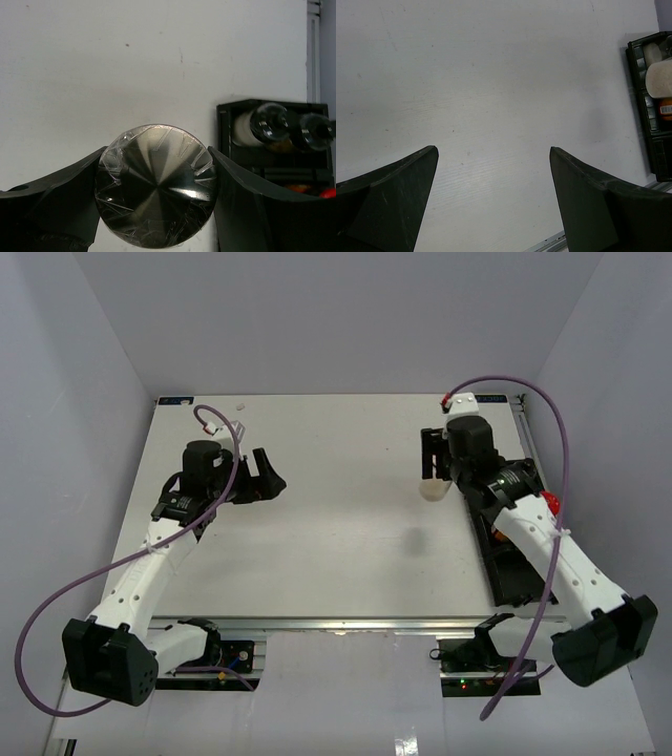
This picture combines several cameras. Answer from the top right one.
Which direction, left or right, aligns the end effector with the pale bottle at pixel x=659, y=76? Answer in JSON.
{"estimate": "right"}
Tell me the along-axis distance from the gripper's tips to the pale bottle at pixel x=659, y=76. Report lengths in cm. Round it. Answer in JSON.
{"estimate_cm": 20}
